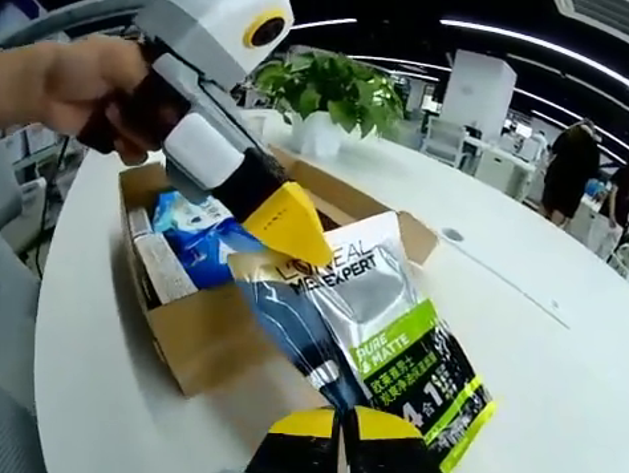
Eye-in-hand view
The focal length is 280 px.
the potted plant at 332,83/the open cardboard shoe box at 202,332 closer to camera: The open cardboard shoe box
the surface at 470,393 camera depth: 5.0 in
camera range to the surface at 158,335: 4.9 in
